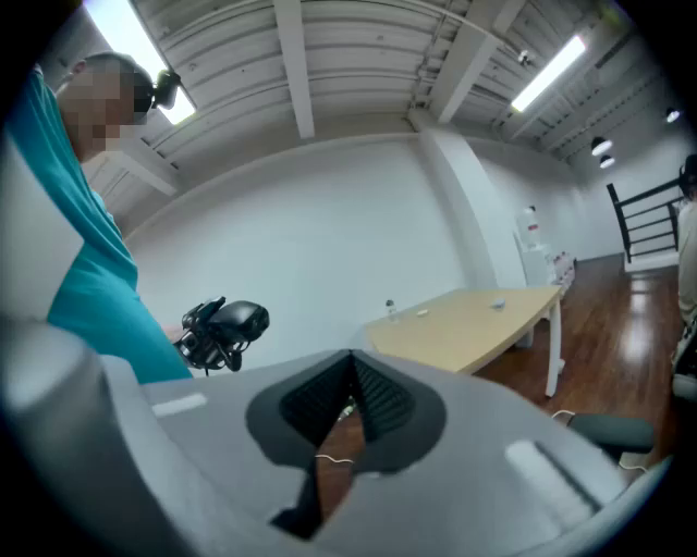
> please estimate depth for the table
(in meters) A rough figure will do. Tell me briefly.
Depth: 0.6 meters.
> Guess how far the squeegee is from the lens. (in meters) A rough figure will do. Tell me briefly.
This photo doesn't show any squeegee.
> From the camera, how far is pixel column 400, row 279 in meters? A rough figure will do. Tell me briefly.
The depth is 1.3 meters.
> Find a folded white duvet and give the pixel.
I can't tell, because I don't see any folded white duvet.
